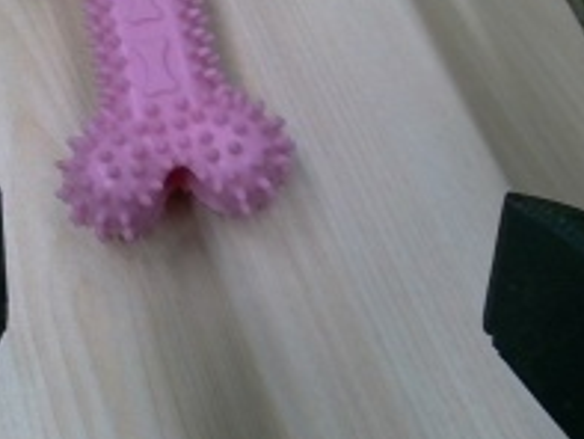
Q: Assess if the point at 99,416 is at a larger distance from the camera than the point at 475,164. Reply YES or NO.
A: NO
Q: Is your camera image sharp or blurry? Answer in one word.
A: Blurry
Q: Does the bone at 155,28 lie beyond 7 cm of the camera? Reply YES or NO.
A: YES
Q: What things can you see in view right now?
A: I can see a pink spiky bone-shaped toy on a pale wooden surface, with dark gripper fingers at the edges.
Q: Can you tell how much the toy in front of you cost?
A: No, I can't tell its price.
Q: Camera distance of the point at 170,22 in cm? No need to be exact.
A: 16
